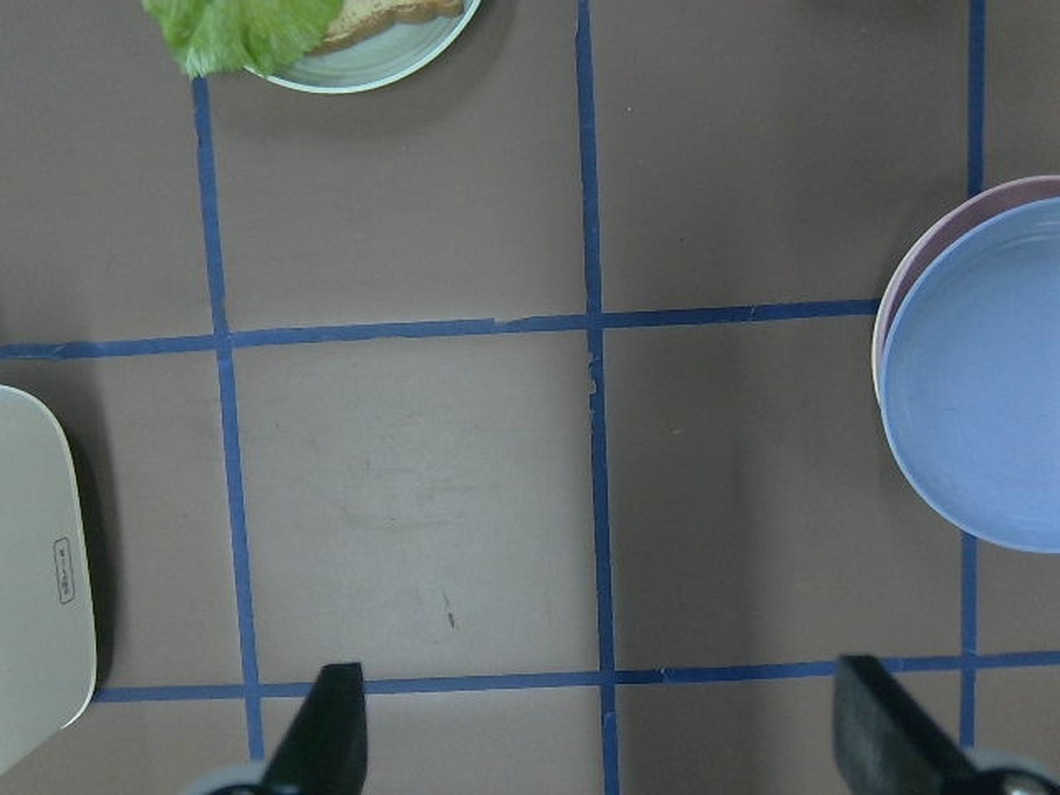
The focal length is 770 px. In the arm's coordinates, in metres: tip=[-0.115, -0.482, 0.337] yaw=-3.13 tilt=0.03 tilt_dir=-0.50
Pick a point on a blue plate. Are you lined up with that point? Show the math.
Blue plate: pixel (969, 371)
Going straight down, the gripper lands at: (565, 439)
Error right in the image ≈ 0.256 m
Error up in the image ≈ 0.043 m
Image right, in the arm's axes = (cos(yaw), sin(yaw)) = (cos(-3.13), sin(-3.13)) = (-1.000, -0.012)
Image up, in the arm's axes = (-sin(yaw), cos(yaw)) = (0.012, -1.000)
Move = error right × image right + error up × image up = 0.256 × (-1.000, -0.012) + 0.043 × (0.012, -1.000) = (-0.255, -0.046) m
New position = tip + move = (-0.115, -0.482) + (-0.255, -0.046) = (-0.370, -0.528) m
Length of the move = √((-0.255)² + (-0.046)²) = 0.259 m
Lined up (within 0.02 m)? 0.259 ≥ 0.02, so no
